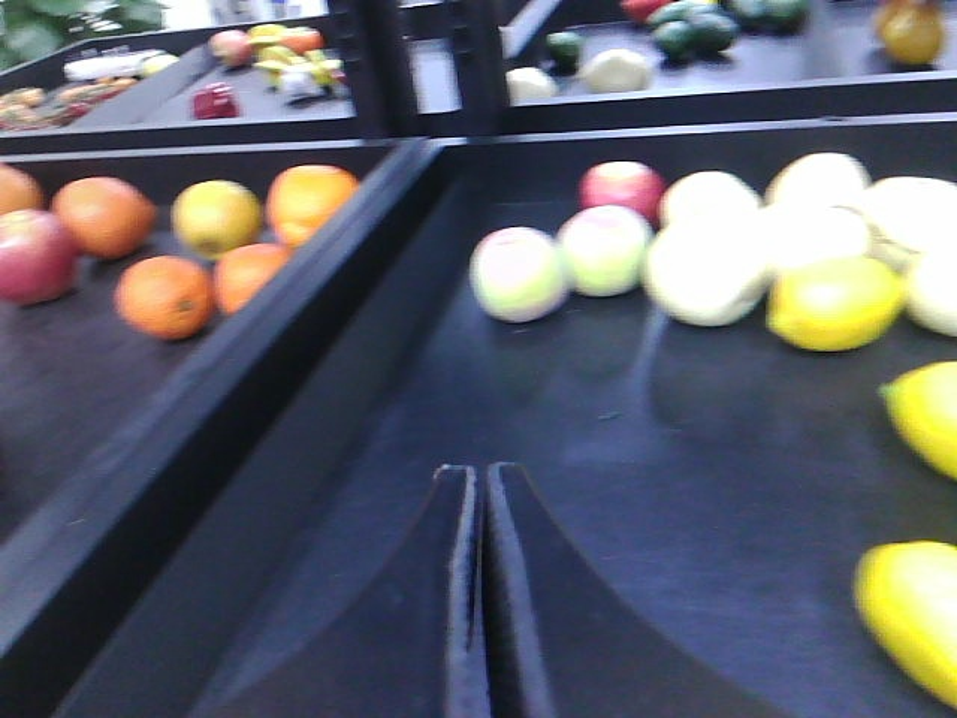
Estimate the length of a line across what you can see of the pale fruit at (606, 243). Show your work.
Real size ≈ 7.8 cm
Opposite edges: (599, 206), (616, 294)
Size in pixels = √((616 - 599)² + (294 - 206)²) = 90 px
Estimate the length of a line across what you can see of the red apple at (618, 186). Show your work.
Real size ≈ 7.4 cm
Opposite edges: (583, 179), (661, 196)
Size in pixels = √((661 - 583)² + (196 - 179)²) = 80 px
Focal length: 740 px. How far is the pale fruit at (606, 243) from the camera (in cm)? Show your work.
Depth = focal length · real size / size in pixels = 740 · 7.8 / 90 = 64.1 cm
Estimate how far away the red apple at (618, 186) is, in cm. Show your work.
Depth = focal length · real size / size in pixels = 740 · 7.4 / 80 = 68.5 cm
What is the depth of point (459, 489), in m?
0.106
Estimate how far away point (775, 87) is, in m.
0.801
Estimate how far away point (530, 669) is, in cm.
6.5
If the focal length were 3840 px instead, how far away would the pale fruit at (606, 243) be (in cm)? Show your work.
Depth = focal length · real size / size in pixels = 3840 · 7.8 / 90 = 332.8 cm
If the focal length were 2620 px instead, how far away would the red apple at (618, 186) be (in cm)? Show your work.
Depth = focal length · real size / size in pixels = 2620 · 7.4 / 80 = 242.3 cm
